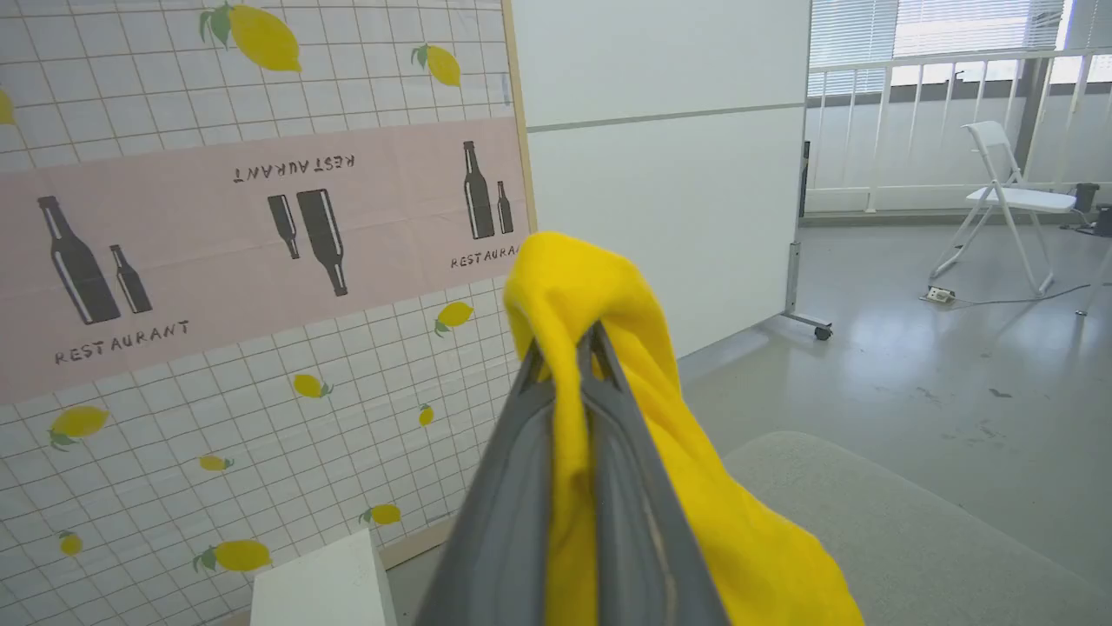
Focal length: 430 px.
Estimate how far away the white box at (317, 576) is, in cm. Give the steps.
True size ≈ 26.2 cm
Endpoints: (254, 576), (387, 576)
Size in pixels = 387 - 254 = 133 px
Distance from the camera = focal length × true size / size in pixels = 430 × 26.2 / 133 = 84.7 cm
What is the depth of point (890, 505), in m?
0.572
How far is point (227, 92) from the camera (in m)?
0.587
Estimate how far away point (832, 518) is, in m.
0.556
